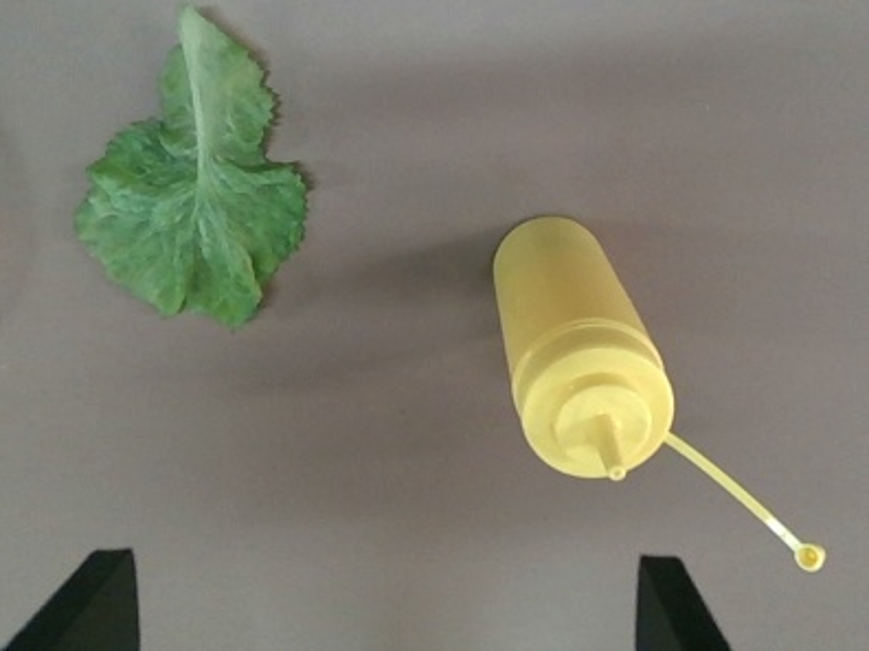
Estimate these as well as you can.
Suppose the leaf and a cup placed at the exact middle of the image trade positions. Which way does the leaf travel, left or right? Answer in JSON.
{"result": "right"}
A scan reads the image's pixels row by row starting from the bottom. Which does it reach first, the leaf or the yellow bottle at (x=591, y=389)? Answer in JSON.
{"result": "the yellow bottle"}
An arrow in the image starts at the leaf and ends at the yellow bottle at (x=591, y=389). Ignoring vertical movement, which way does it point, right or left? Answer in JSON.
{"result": "right"}
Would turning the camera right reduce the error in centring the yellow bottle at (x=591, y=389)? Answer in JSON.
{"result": "yes"}
